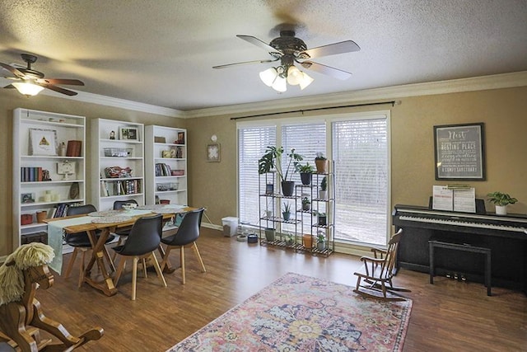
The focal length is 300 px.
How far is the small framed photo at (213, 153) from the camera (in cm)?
624.6
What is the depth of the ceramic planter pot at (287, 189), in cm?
495.3
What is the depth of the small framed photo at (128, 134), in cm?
549.6
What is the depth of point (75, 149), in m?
4.633
